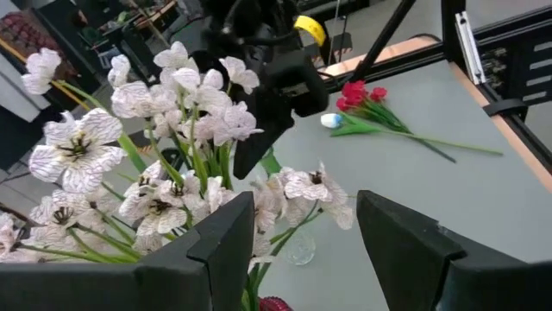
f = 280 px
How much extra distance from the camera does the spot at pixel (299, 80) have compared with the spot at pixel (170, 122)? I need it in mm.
53
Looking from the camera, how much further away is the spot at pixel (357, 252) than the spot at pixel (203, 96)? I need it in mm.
241
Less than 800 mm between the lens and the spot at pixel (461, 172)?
yep
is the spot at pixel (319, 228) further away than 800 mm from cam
nope
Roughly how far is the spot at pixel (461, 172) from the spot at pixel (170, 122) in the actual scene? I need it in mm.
443
